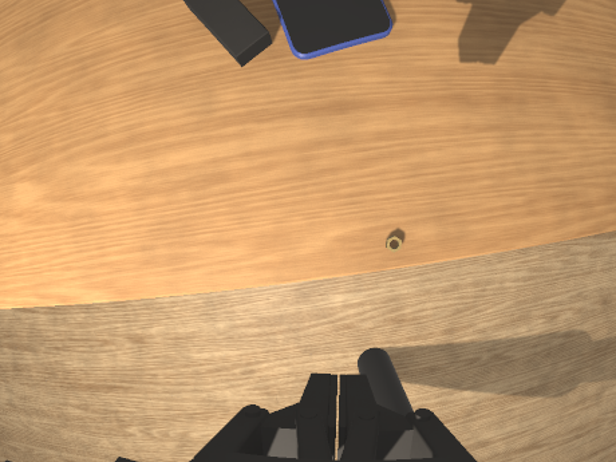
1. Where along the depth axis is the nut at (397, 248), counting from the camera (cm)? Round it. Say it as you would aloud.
Twenty-four centimetres
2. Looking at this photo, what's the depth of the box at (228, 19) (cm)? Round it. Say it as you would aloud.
Twenty-one centimetres
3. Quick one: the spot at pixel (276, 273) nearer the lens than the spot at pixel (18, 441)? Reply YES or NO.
YES
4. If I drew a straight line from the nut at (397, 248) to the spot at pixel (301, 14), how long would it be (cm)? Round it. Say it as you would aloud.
Seventeen centimetres
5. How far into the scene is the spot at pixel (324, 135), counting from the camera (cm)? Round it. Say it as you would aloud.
Twenty-four centimetres
